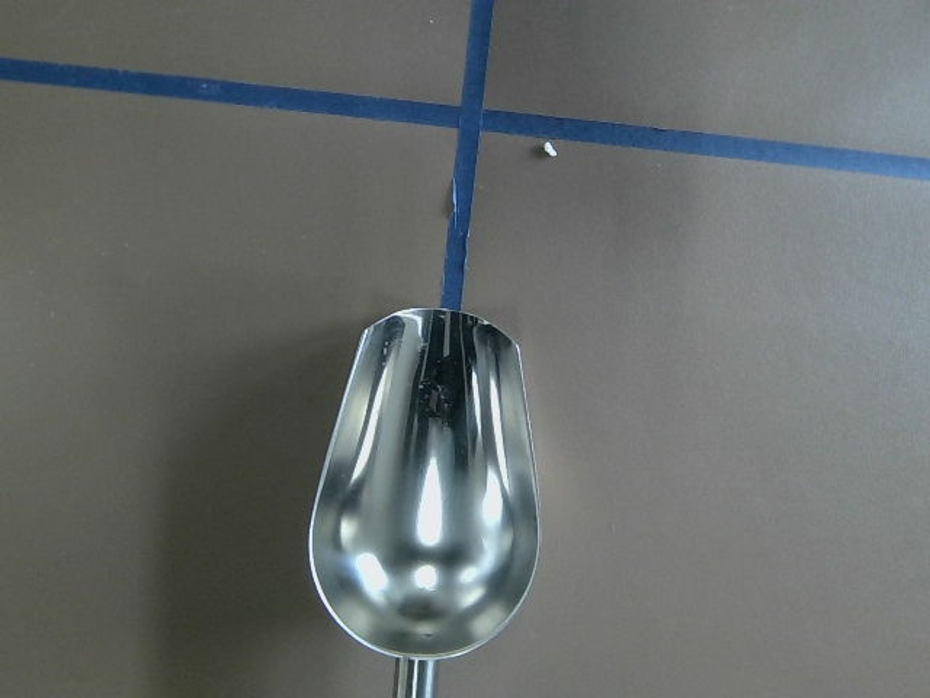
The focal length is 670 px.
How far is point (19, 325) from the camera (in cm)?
31.3
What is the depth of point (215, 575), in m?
0.32
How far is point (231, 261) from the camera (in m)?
0.31
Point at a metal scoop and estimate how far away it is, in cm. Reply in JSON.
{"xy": [425, 524], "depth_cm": 29.5}
